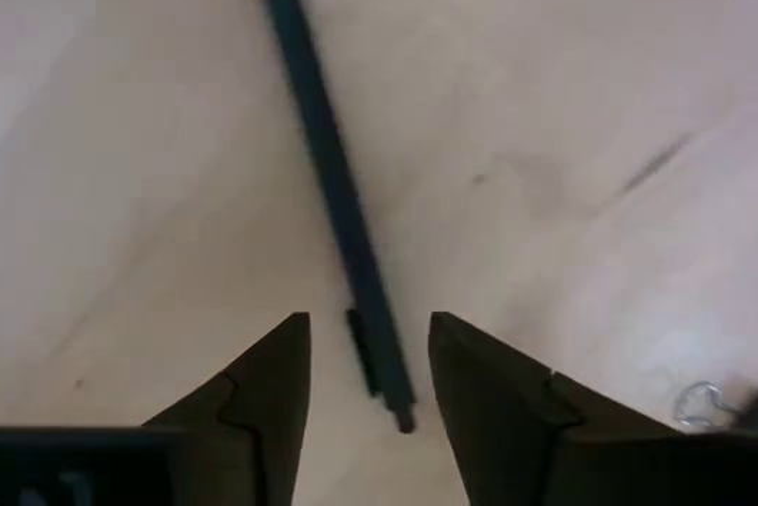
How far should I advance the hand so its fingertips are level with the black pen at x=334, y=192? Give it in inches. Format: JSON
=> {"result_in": 1.6}
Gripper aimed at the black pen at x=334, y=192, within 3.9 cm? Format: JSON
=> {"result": true}
